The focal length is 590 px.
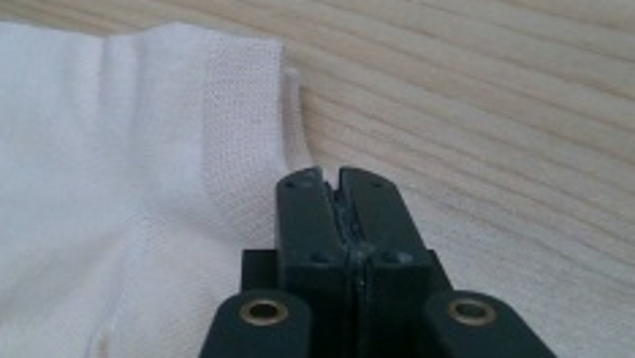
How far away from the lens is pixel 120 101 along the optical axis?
0.434 feet

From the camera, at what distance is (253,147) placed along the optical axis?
0.105 m

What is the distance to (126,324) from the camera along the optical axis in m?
0.096

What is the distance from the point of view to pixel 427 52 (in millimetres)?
142

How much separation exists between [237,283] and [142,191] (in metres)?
0.031

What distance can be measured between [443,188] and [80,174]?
78 millimetres

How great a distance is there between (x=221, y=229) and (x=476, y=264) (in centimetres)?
4.9

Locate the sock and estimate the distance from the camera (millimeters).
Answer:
[74, 174], 128 millimeters

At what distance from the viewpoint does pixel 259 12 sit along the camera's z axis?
16.5 centimetres

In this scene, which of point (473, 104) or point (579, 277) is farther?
point (473, 104)

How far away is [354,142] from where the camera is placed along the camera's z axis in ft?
0.443

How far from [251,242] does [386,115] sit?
0.052 metres

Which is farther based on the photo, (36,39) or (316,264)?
(36,39)

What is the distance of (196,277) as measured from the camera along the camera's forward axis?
98 mm

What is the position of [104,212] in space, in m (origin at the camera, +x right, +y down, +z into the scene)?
(-0.043, 0.007, 0.116)

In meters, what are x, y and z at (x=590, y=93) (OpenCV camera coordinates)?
(0.056, -0.018, 0.126)

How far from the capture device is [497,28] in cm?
14.0

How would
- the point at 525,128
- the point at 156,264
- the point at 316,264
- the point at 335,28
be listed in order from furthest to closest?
the point at 335,28 → the point at 525,128 → the point at 156,264 → the point at 316,264
